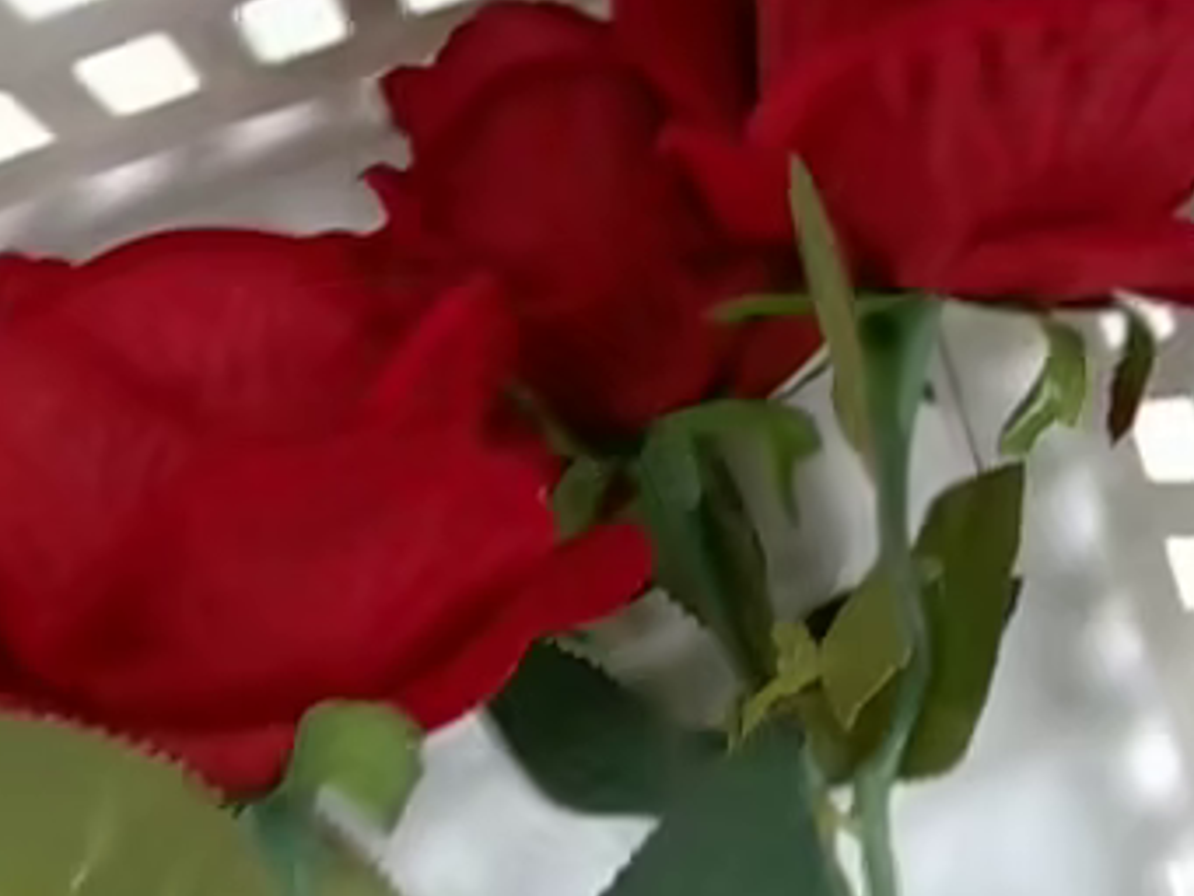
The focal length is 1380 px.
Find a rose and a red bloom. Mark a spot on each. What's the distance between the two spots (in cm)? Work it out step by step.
Rose: at (197, 502), depth ≈ 14.5 cm
Red bloom: at (537, 152), depth ≈ 18.1 cm
Offset across the image ≈ 5.9 cm
Depth offset = 18.1 − 14.5 = 3.6 cm
Distance = √(offset across the image² + depth offset²) = √(5.9² + 3.6²) = 6.9 cm
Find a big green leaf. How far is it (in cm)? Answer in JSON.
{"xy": [740, 859], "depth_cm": 17.9}
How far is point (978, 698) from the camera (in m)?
0.21
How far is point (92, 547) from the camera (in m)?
0.14
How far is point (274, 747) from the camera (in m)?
0.15
